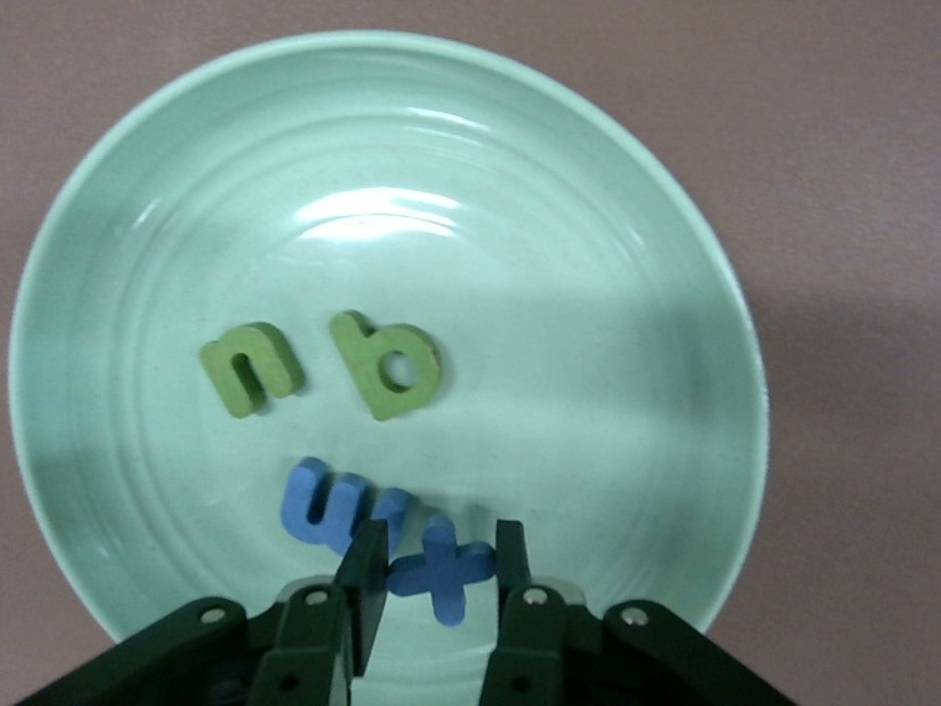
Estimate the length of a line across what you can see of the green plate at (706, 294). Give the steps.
Physical size ≈ 18.7 cm
Edges: (11, 338), (754, 327)
Size in pixels = sqrt((754 - 11)^2 + (338 - 327)^2) = 743 px
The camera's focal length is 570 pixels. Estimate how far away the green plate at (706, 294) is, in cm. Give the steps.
Depth = focal length * physical size / size in pixels = 570 * 18.7 / 743 = 14.3 cm
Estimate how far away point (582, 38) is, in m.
0.147
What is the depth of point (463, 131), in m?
0.145
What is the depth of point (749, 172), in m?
0.148
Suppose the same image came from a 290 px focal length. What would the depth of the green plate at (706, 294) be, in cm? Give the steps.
Depth = focal length * physical size / size in pixels = 290 * 18.7 / 743 = 7.3 cm
